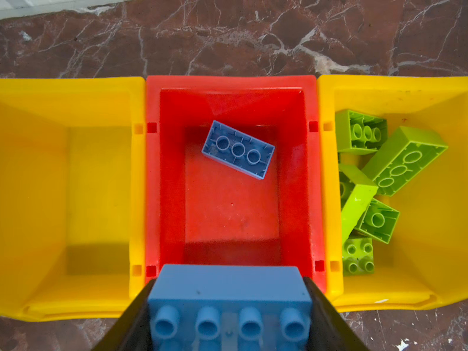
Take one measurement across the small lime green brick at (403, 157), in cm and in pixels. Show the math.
Physical span ≈ 4.1 cm
Edges: (387, 139), (417, 173)
Apparent span = √((417 - 387)² + (173 - 139)²) = 45 px
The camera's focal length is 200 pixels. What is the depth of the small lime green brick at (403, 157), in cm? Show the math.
Depth = focal length · physical span / apparent span = 200 · 4.1 / 45 = 18.2 cm
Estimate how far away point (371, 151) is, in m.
0.188
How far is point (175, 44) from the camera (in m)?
0.220
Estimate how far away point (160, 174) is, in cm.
13.8
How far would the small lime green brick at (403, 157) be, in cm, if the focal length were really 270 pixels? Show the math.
Depth = focal length · physical span / apparent span = 270 · 4.1 / 45 = 24.6 cm
